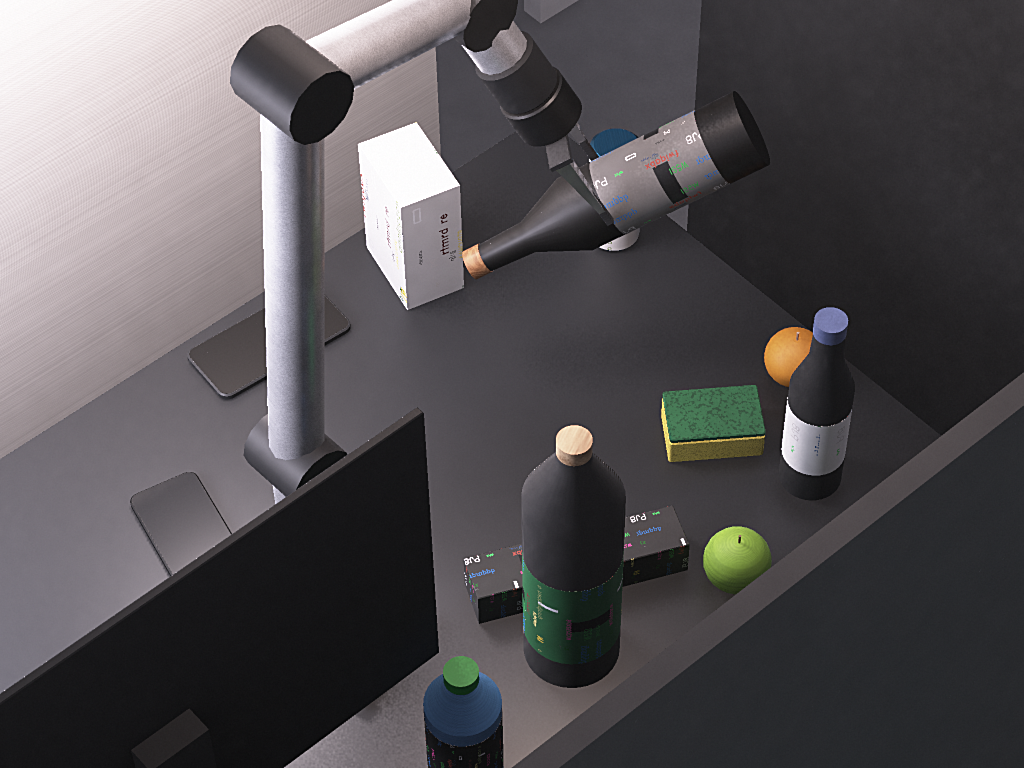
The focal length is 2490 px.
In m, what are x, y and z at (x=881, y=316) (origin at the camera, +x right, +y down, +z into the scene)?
(0.425, -0.078, 2.864)

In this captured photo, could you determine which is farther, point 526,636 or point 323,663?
point 526,636

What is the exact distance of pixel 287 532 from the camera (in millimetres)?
1858

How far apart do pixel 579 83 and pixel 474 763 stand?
2113 mm

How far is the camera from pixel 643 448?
2.415 metres

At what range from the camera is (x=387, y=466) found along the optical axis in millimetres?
1901

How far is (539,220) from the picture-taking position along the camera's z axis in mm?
2337

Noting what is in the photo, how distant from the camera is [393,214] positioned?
8.004 feet

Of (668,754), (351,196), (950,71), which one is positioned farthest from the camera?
(351,196)

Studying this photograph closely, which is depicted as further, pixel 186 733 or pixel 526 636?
pixel 526 636

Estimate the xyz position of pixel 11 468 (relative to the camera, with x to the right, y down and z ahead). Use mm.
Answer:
(-484, 82, 2408)

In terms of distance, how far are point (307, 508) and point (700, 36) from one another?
1.162 meters

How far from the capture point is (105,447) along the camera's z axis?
242.3 cm

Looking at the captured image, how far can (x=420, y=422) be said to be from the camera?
189.5 centimetres

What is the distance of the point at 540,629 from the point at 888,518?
21.62 inches

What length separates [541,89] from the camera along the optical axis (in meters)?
2.211

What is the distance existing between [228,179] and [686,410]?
62.9 centimetres
